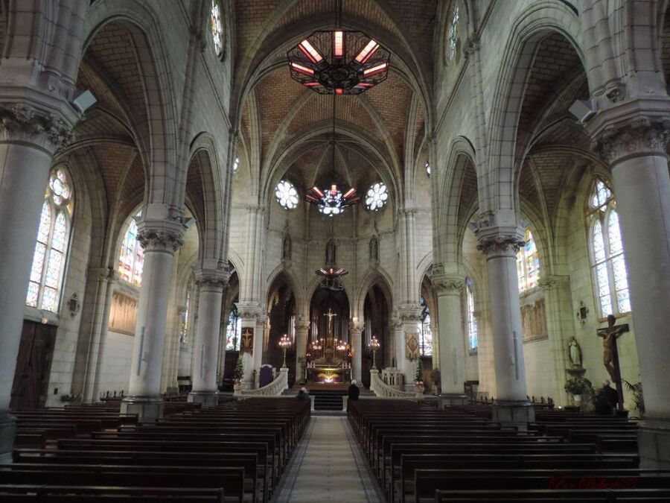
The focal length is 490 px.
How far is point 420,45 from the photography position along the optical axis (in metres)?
21.6

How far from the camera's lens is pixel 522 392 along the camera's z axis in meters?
11.9

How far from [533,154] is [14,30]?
17030mm

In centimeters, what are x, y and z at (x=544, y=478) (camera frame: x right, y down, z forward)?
(176, 190, 411)

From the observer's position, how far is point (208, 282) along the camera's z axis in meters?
17.7

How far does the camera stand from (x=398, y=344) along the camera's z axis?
2912cm

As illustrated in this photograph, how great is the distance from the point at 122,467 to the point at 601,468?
465cm

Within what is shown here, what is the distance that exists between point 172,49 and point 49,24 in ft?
20.3

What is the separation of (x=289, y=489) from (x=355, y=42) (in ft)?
74.3

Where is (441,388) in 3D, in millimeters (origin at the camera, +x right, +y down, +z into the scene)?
(3936, 5047, 18062)

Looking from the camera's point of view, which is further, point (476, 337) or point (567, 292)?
point (476, 337)

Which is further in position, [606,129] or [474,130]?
[474,130]

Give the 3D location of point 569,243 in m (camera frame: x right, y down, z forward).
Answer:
(10.27, -0.36, 21.44)

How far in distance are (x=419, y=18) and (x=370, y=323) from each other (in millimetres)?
26348

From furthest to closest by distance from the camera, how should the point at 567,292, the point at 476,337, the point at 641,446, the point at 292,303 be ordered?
the point at 292,303
the point at 476,337
the point at 567,292
the point at 641,446

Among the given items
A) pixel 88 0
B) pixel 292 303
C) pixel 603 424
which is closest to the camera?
pixel 88 0

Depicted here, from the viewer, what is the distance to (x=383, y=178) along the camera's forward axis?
32469 mm

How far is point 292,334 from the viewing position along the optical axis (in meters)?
41.3

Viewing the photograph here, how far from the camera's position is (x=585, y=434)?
8.26 metres

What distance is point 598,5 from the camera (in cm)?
786

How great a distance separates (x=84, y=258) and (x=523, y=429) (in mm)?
17721

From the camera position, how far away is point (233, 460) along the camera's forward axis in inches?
189
